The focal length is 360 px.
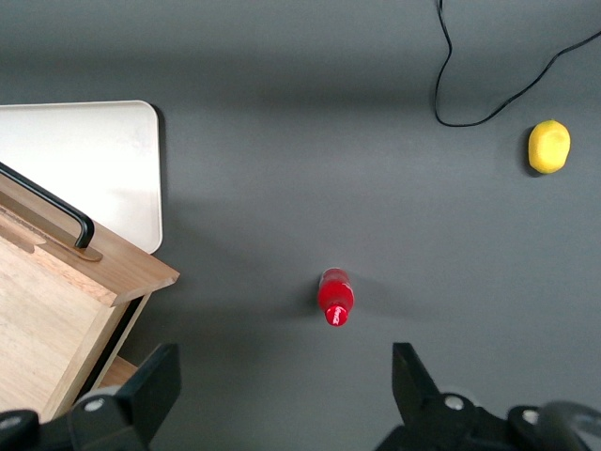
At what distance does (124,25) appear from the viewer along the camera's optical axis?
615mm

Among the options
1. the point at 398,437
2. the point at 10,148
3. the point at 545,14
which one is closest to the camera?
the point at 398,437

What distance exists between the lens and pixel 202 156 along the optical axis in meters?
0.625

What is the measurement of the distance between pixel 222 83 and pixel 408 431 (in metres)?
0.628

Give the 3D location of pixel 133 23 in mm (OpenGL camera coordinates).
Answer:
(-294, 346, -614)

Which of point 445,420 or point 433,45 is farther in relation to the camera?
point 433,45

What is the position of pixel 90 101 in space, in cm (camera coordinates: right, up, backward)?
(-37.5, 21.6, -62.6)

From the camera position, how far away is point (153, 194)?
2.080 ft

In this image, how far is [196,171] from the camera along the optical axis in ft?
2.058

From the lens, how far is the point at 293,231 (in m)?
0.625

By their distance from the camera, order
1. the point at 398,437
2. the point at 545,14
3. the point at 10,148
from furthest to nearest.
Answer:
the point at 10,148 → the point at 545,14 → the point at 398,437

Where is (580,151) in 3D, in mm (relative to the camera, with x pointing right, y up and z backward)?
(453, 122, -589)

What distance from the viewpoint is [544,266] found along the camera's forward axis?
1.987ft

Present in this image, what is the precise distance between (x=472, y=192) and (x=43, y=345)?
656 mm

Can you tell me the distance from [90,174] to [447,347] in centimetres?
69.8

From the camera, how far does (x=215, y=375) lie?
25.69 inches

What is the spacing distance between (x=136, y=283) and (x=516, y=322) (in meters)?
0.599

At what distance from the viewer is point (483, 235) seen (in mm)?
608

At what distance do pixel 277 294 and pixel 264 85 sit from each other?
14.11 inches

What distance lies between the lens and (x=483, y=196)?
0.603m

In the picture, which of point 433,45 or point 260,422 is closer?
point 433,45

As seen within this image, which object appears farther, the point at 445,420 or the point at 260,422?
the point at 260,422

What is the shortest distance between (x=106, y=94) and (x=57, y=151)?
136 mm
